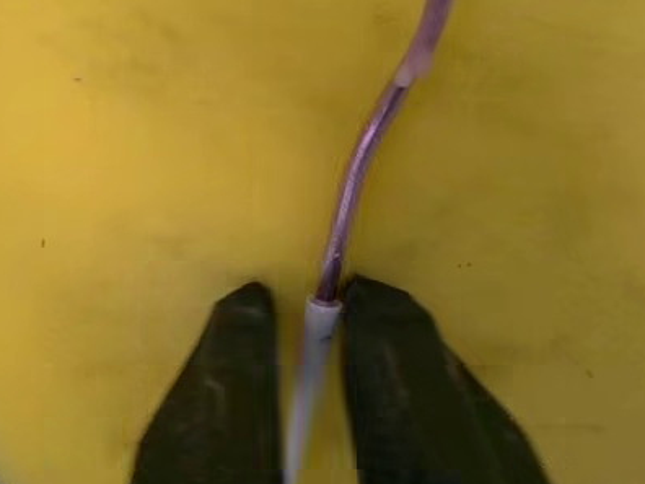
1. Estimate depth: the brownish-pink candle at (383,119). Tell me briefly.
Measured from the camera, the brownish-pink candle at (383,119) is 8.9 cm away.
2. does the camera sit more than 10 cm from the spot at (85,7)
no
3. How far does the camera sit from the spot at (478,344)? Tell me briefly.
The camera is separated from the spot at (478,344) by 10.0 cm.
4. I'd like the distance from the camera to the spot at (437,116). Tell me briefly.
From where the picture was taken, the spot at (437,116) is about 8.8 cm away.
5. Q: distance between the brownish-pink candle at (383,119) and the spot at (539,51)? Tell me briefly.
distance from the brownish-pink candle at (383,119) to the spot at (539,51) is roughly 2.1 cm
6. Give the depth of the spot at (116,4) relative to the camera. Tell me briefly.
From where the picture was taken, the spot at (116,4) is about 8.5 cm away.
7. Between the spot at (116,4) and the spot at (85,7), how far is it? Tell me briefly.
As the crow flies, the spot at (85,7) to the spot at (116,4) is 0.4 cm.
